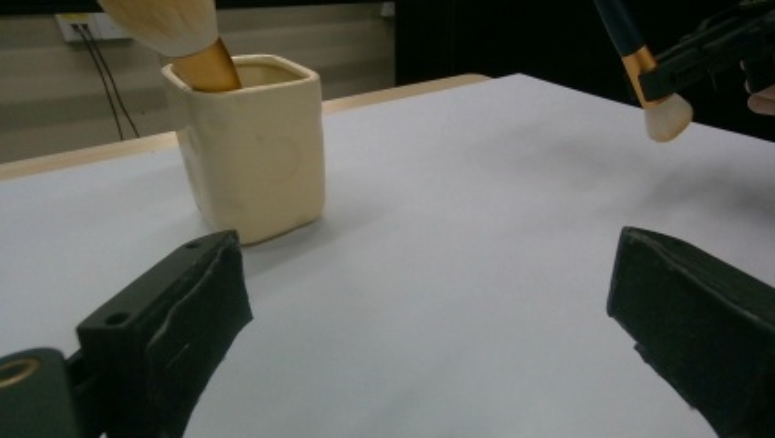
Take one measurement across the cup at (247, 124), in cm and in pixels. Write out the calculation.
Actual size ≈ 13.2 cm
Edges: (238, 56), (263, 239)
Apparent size = √((263 − 238)² + (239 − 56)²) = 185 px
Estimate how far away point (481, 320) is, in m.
0.231
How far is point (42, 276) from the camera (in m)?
0.244
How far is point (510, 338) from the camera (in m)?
0.222
